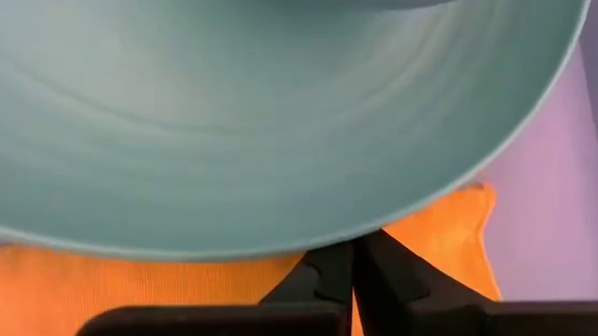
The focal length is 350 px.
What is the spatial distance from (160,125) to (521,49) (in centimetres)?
12.1

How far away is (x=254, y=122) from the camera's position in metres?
0.115

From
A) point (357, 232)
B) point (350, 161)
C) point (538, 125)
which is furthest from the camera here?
point (538, 125)

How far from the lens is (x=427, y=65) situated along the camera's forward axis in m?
0.126

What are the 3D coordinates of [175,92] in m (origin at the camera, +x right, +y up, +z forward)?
(-0.038, 0.023, 0.111)

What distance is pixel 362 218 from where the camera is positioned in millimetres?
90

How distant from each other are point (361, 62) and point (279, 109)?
35mm

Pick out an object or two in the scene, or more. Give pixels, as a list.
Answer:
- napkin [430,237]

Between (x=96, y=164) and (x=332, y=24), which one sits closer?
(x=96, y=164)

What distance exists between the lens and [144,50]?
0.110 m

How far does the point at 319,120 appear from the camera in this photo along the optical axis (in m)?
0.118

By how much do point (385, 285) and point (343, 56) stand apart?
0.084 meters

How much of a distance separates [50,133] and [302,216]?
0.073 meters

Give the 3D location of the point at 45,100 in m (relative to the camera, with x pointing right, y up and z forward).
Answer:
(-0.072, 0.019, 0.101)

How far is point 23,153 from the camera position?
0.093 metres

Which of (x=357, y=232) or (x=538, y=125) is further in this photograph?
(x=538, y=125)

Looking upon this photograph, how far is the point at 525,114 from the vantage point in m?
0.104

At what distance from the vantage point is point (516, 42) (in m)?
0.117
